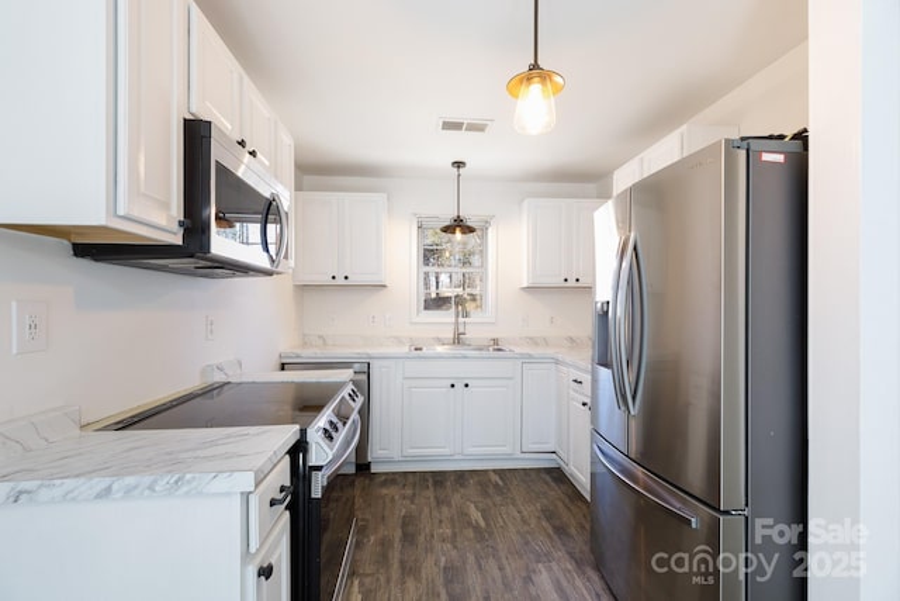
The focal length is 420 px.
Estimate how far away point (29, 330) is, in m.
1.103
